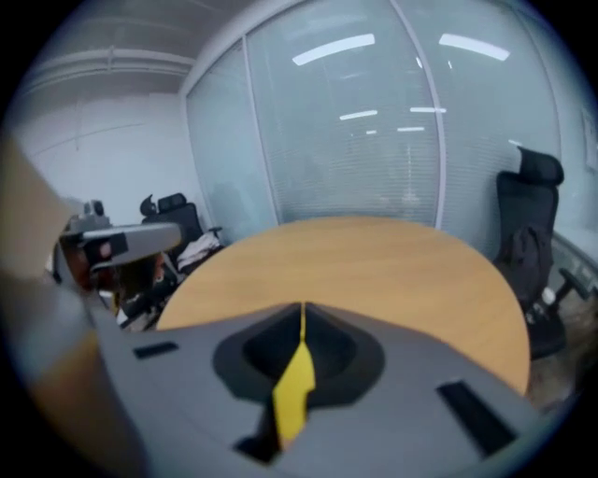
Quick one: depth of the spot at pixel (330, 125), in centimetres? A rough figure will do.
The camera is 66 cm from the spot at pixel (330, 125).

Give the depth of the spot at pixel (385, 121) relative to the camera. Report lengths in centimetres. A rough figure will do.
The camera is 53 cm from the spot at pixel (385, 121).

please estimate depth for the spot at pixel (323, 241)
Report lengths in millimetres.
About 560 mm.

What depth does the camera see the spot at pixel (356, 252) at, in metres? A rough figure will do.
Depth: 0.44 m.

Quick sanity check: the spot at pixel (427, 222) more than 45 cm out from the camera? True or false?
True

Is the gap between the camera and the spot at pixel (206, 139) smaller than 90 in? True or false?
True

